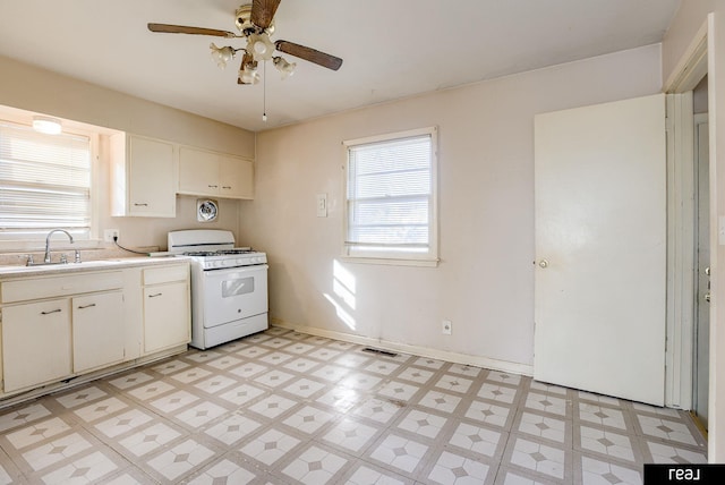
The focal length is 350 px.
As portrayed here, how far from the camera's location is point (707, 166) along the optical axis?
7.51ft

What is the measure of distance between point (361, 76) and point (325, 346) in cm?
262

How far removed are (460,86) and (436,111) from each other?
0.94 ft

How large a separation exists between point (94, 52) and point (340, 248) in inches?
103

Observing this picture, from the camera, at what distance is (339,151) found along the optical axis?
391 centimetres

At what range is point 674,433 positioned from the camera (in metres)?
2.08

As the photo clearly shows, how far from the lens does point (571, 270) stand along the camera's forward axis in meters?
2.64

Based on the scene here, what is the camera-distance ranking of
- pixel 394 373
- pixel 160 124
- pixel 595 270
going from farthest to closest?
pixel 160 124 > pixel 394 373 > pixel 595 270

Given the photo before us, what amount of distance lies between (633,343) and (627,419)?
1.68 feet

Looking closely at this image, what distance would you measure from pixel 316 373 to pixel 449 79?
9.05 feet

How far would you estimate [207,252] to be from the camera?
4164 millimetres

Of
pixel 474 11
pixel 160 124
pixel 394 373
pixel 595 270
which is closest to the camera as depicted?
pixel 474 11

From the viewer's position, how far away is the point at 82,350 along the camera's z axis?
2.79 meters

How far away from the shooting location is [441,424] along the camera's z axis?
87.1 inches

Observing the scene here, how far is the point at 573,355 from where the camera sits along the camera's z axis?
264cm

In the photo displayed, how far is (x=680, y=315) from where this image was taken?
2357 millimetres

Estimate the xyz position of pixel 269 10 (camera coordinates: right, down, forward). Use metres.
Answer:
(-0.46, -1.13, 1.73)

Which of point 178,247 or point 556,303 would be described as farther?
point 178,247

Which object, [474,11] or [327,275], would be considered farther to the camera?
[327,275]

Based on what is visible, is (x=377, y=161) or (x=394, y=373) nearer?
(x=394, y=373)

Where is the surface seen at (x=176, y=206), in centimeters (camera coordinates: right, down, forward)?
(-208, -40, 395)

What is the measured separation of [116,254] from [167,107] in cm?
159

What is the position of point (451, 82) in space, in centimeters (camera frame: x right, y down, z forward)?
(78, -140, 309)
